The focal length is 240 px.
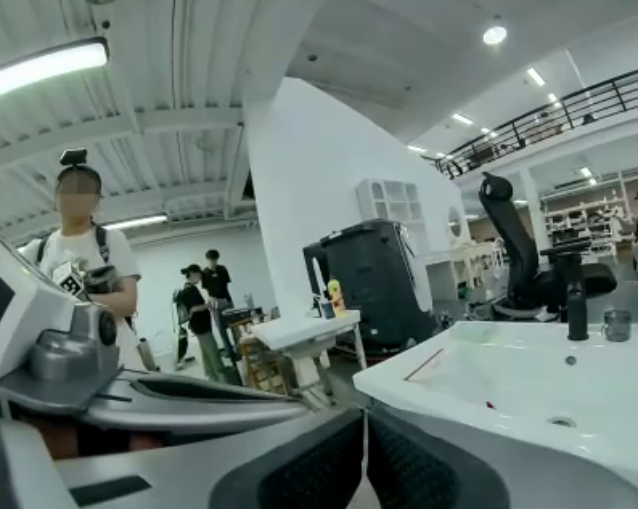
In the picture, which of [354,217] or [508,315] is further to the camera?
[354,217]

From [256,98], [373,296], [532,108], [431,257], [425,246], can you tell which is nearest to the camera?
[373,296]

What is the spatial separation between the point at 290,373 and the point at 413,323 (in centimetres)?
109.4

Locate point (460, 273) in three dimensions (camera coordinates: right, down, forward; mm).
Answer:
(2336, 278, 3589)

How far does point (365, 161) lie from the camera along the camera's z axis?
11.283ft

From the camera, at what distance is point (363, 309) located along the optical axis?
1.697 metres

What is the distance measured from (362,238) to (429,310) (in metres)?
0.878

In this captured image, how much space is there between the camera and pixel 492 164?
4.937 meters

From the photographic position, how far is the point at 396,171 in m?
3.679

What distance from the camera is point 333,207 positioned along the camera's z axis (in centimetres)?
301.0

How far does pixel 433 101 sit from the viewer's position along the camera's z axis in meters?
5.846

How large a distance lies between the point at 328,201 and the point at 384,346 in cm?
194.0

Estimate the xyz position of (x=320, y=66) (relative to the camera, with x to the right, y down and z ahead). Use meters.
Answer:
(-0.120, -4.294, 4.998)

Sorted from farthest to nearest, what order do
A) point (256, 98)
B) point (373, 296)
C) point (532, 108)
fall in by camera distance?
point (532, 108) → point (256, 98) → point (373, 296)

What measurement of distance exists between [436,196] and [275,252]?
3.370m

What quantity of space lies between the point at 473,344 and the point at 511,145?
6.734 meters

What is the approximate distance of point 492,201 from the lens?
1141mm

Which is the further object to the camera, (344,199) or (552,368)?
(344,199)

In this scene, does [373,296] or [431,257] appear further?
[431,257]

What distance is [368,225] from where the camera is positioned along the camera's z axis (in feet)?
5.573

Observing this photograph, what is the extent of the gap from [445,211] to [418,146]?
4.628 meters

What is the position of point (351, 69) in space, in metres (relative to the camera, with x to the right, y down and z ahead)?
(0.591, -4.463, 5.216)

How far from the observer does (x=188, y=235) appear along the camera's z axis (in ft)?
16.334
